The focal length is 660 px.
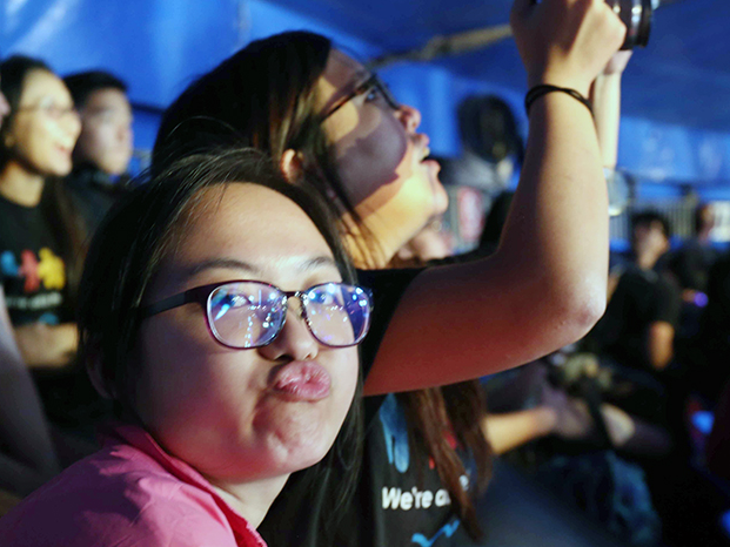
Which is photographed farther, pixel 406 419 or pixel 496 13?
pixel 496 13

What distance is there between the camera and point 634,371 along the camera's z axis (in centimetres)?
315

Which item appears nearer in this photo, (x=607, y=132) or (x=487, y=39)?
(x=607, y=132)

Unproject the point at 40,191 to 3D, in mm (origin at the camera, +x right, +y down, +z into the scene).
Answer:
(-1041, -263, 2189)

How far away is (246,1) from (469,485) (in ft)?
10.5

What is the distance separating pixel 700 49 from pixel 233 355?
565 centimetres

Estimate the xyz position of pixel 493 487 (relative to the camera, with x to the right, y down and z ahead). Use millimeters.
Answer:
(282, 470, 1449)

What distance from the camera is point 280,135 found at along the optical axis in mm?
976

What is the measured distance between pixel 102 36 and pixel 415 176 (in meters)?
2.44

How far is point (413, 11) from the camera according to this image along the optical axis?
13.2 feet

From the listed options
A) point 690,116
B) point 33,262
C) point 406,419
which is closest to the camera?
point 406,419

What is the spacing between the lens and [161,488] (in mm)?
589

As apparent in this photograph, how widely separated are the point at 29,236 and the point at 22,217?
0.07 m

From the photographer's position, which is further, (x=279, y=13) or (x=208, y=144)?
(x=279, y=13)

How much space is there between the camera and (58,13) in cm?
277

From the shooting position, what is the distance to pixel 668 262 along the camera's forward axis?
5.88 meters

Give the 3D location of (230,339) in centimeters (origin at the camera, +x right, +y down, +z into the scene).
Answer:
(-13, 6, 65)

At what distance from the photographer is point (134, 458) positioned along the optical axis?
639 millimetres

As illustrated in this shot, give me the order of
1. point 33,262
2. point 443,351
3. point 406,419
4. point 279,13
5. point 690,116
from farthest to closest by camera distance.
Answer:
point 690,116, point 279,13, point 33,262, point 406,419, point 443,351

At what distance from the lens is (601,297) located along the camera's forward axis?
73 cm

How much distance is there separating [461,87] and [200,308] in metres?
5.21

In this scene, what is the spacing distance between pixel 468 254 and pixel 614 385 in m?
1.74

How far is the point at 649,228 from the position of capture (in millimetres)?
4675
